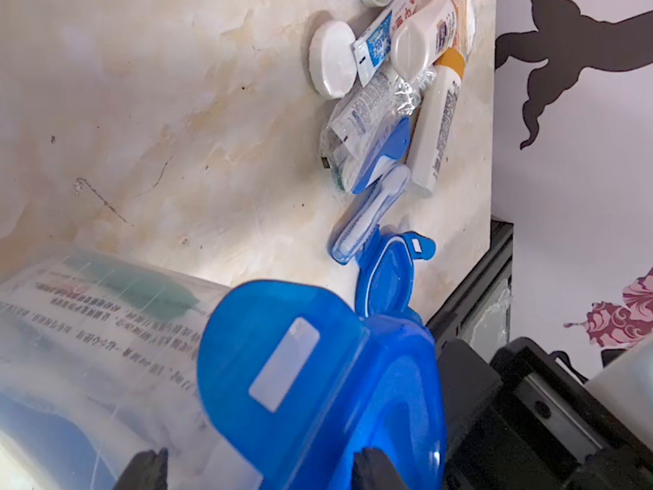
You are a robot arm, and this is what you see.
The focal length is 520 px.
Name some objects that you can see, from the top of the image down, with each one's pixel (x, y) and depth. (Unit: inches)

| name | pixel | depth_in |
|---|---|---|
| white round cap | [411, 53] | 13.8 |
| white round cap | [332, 63] | 12.7 |
| clear plastic packet | [364, 119] | 13.8 |

